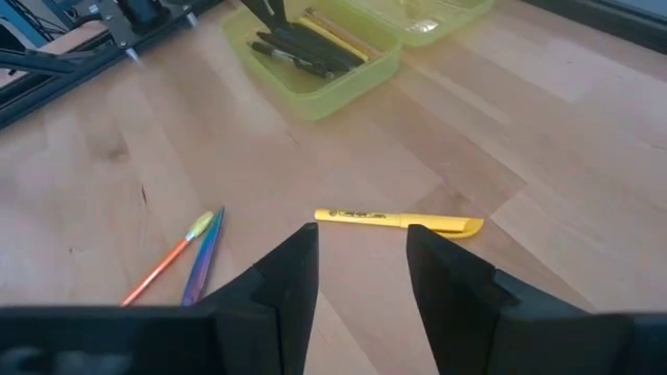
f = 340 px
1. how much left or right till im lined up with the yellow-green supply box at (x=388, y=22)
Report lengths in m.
right 0.055 m
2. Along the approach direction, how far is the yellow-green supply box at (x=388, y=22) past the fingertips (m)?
~0.346 m
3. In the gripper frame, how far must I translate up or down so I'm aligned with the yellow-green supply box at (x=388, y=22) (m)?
up 0.097 m
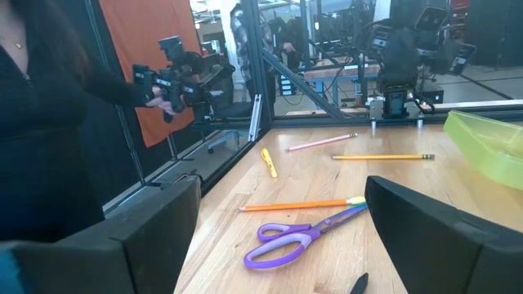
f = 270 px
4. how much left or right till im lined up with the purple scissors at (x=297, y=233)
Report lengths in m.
right 0.036 m
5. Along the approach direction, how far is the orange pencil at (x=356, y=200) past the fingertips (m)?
~0.252 m
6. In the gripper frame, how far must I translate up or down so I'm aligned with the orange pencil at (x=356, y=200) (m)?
down 0.163 m
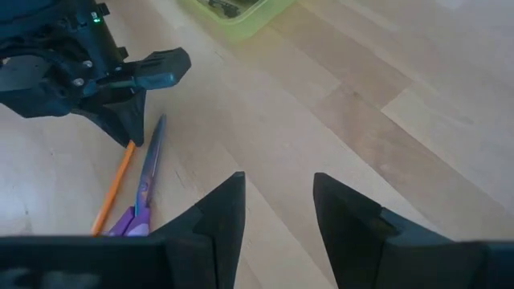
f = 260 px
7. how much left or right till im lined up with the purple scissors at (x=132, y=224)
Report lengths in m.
left 0.134 m
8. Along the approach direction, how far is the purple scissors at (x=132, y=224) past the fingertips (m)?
~0.119 m
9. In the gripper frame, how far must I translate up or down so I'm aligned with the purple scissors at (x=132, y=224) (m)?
down 0.111 m
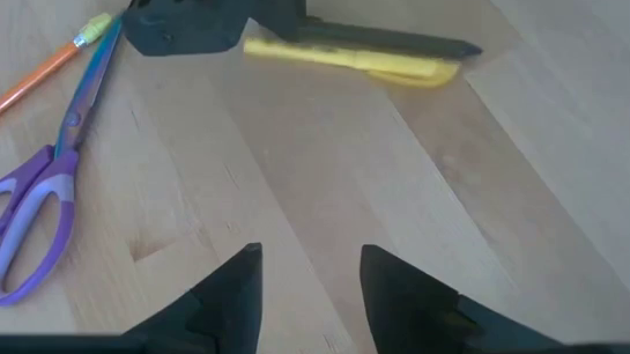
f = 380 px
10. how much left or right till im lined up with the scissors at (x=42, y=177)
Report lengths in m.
left 0.159 m
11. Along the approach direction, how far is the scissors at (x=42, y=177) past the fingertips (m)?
~0.130 m
